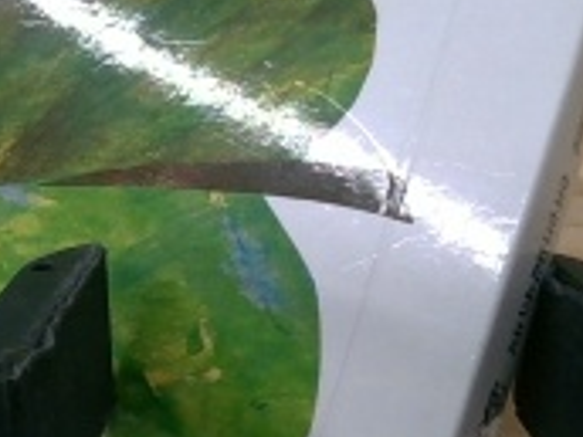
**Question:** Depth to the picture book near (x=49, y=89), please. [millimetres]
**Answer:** 104 mm

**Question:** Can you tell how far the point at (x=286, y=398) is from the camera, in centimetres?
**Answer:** 8.8 cm

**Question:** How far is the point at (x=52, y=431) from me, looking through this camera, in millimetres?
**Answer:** 69 mm

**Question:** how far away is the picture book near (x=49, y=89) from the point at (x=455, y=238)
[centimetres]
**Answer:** 5.9 cm

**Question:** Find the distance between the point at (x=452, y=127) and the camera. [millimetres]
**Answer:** 100 mm

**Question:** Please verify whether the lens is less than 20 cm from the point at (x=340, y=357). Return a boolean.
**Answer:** true

